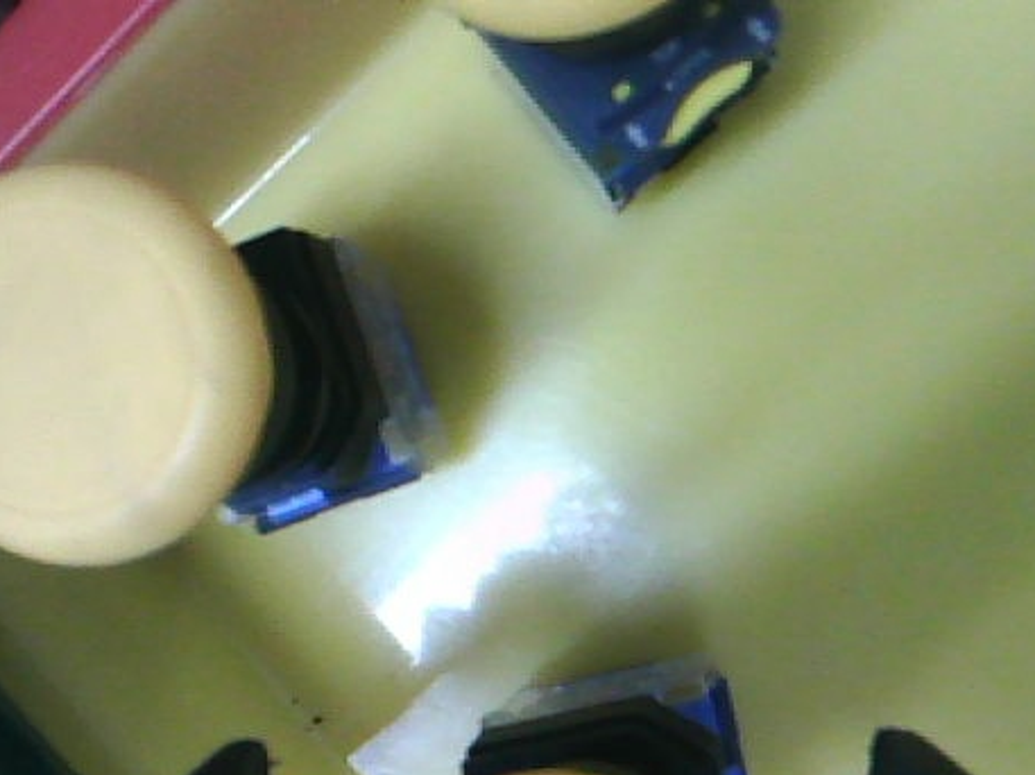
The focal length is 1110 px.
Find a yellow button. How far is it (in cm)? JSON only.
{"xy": [80, 368], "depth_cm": 10.9}
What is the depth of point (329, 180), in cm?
18.1
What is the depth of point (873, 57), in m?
0.17
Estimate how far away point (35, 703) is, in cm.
14.2
